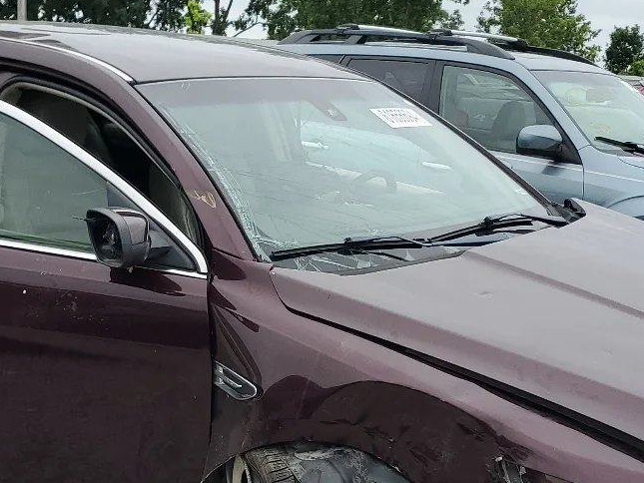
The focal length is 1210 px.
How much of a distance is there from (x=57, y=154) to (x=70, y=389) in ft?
2.46

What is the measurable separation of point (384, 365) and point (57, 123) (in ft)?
4.71

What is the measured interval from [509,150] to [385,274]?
4.49 m

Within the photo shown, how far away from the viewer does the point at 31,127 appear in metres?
3.88

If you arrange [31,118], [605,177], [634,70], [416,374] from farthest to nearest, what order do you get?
[634,70], [605,177], [31,118], [416,374]

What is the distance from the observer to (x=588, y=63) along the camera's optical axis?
8.61 meters

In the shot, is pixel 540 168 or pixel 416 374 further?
pixel 540 168

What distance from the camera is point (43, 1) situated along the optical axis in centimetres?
6263

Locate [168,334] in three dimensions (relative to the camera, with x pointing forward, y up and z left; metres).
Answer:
(3.51, -0.27, 0.45)

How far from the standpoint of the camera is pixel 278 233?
11.9 ft

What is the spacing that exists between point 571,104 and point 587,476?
5.27 m

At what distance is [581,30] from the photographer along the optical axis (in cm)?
5652

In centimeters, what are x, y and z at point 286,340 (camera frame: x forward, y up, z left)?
(331, -27, 10)

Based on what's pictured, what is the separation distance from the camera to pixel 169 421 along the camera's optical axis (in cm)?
355

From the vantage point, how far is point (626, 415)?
9.64 ft

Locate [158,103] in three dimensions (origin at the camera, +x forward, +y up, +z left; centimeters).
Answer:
(381, 43, 51)

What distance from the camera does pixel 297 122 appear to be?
13.6ft

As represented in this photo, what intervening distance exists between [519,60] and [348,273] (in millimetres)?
4986

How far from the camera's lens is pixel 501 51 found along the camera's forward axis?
27.6 ft

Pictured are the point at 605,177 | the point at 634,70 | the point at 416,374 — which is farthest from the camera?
the point at 634,70

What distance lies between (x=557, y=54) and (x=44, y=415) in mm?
5810

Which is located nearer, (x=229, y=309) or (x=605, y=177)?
(x=229, y=309)

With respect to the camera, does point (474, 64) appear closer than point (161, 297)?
No
